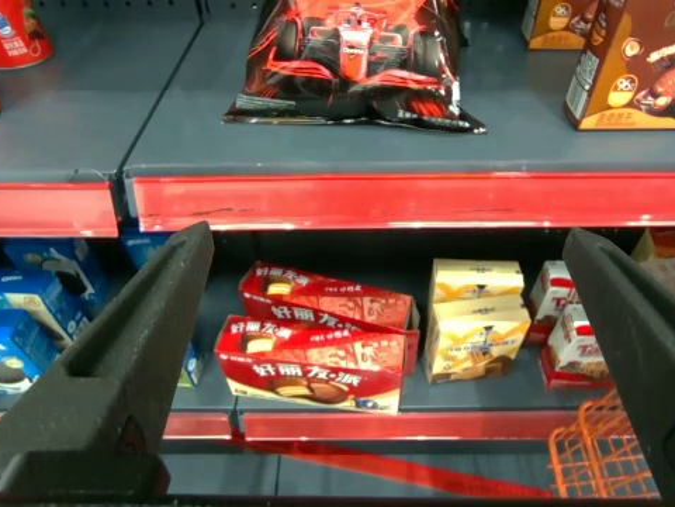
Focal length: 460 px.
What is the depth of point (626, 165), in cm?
36.7
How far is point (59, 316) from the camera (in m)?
0.641
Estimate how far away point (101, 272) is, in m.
0.704
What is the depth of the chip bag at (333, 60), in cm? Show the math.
Actual size ≈ 16.8 cm
Endpoints: (248, 57), (458, 66)
Size in pixels = √((458 - 248)² + (66 - 57)²) = 210 px
Distance from the camera = focal length · actual size / size in pixels = 460 · 16.8 / 210 = 36.8 cm
